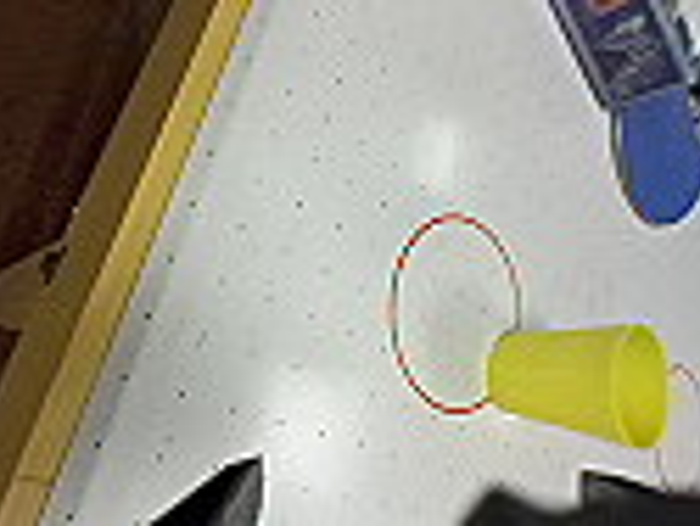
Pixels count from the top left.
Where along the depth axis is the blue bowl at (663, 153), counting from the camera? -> 52.6 cm
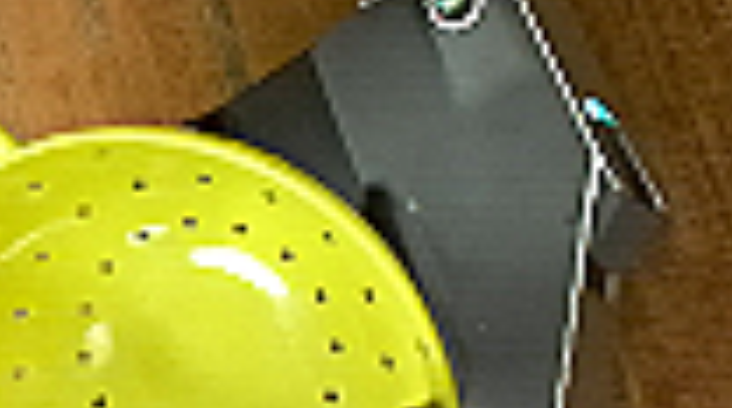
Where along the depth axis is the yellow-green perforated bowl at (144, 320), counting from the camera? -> 15.7 cm
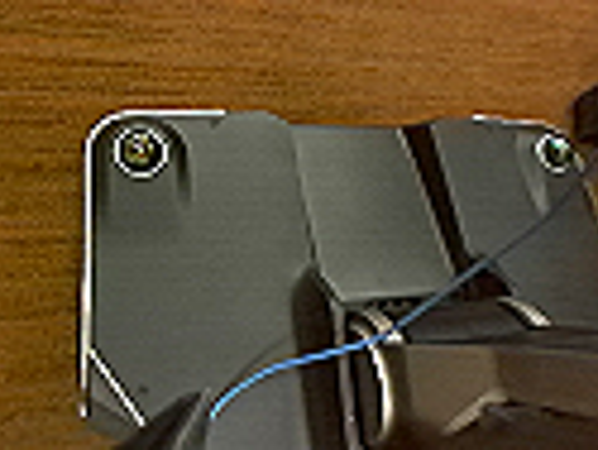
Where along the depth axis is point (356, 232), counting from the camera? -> 52.1 cm
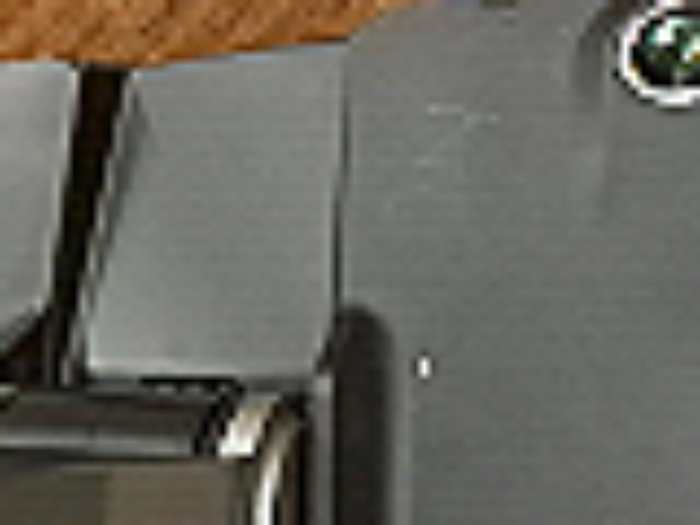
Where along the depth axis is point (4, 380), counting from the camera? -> 47.2 cm
